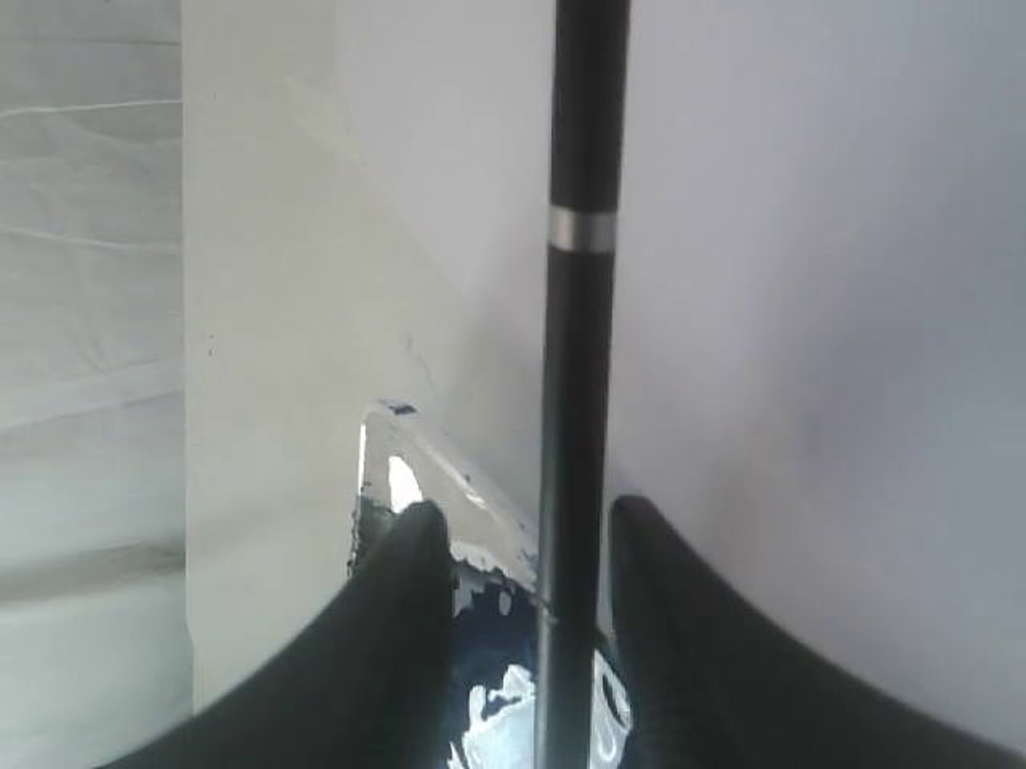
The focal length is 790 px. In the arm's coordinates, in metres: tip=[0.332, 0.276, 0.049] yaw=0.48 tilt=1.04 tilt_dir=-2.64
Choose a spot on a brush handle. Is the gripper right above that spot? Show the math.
Brush handle: at (589, 24)
Going straight down, the gripper lands at: (573, 553)
Offset right in the image ~ -0.006 m (measured in the arm's xy plane; from this camera angle, the point appears right of the landing spot)
Offset up in the image ~ 0.077 m
Image right, in the arm's axes = (cos(yaw), sin(yaw)) = (cos(0.48), sin(0.48)) = (0.887, 0.462)
Image up, in the arm's axes = (-sin(yaw), cos(yaw)) = (-0.462, 0.887)
Move = offset right * image right + offset up * image up = -0.006 * (0.887, 0.462) + 0.077 * (-0.462, 0.887) = (-0.041, 0.066) m
Goal = tip + move = (0.332, 0.276) + (-0.041, 0.066) = (0.291, 0.342) m
Length of the move = sqrt((-0.041)**2 + 0.066**2) = 0.078 m
Lined up (within 0.02 m)? 0.078 >= 0.02, so no
